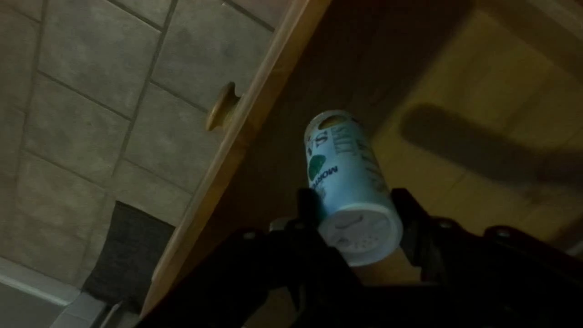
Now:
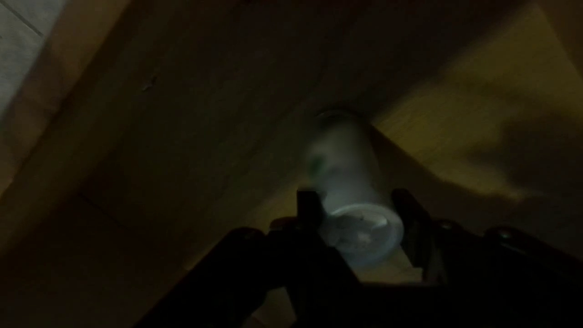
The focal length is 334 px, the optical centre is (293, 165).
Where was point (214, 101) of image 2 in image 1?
[290, 125]
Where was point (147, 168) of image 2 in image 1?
[253, 181]
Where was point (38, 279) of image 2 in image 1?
hidden
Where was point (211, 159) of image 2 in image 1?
[294, 164]
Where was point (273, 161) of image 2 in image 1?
hidden
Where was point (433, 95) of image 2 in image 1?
[434, 81]
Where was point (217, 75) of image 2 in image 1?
[288, 108]
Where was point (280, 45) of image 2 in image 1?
[325, 78]
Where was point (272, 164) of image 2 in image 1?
hidden
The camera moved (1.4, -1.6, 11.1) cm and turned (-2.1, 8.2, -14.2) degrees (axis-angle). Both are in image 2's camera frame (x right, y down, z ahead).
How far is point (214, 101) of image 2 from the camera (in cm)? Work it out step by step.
In image 1: (290, 125)
Lens distortion: small
Corrected for the turn = (290, 125) rotated by (2.1, -8.2, 14.2) degrees = (254, 107)
Disparity in x = 254 - 214 = 40 px
Pixels from centre = 254 - 293 = -39 px
Depth = (focal length · move right - pixels from centre · move ahead) / disparity = (334 · 1.4 - (-39) · 11.1) / 40 = (467.6 - (-432.9)) / 40 = 900.5 / 40 = 22.5 cm
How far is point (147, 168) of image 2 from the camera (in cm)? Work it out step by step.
In image 1: (253, 181)
Lens distortion: small
Corrected for the turn = (253, 181) rotated by (2.1, -8.2, 14.2) degrees = (203, 153)
Disparity in x = 203 - 147 = 56 px
Pixels from centre = 203 - 293 = -90 px
Depth = (focal length · move right - pixels from centre · move ahead) / disparity = (334 · 1.4 - (-90) · 11.1) / 56 = (467.6 - (-999)) / 56 = 1466.6 / 56 = 26.2 cm
